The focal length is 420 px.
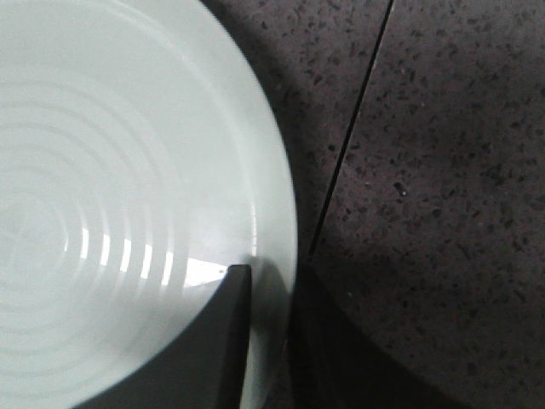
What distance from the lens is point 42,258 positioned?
0.378 ft

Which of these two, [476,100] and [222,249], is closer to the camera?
[222,249]

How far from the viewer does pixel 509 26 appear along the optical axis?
0.411ft

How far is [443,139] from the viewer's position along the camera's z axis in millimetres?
126

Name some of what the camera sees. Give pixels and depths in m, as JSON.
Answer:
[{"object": "plate", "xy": [120, 196], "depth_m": 0.104}]

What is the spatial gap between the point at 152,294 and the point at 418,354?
8.1 centimetres

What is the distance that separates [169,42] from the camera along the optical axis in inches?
4.76

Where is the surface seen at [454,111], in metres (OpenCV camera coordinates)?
(0.053, -0.022, 0.126)

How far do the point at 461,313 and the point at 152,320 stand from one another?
0.298 feet

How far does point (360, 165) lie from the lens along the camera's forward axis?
129 mm

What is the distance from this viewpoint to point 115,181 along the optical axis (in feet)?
0.349

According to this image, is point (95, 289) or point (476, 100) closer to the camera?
point (95, 289)

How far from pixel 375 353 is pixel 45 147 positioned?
0.106 m

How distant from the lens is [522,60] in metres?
0.124

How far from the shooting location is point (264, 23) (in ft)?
0.438

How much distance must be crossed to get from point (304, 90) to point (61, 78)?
2.82 inches

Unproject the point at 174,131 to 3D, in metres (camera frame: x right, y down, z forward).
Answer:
(-0.023, -0.013, 0.099)
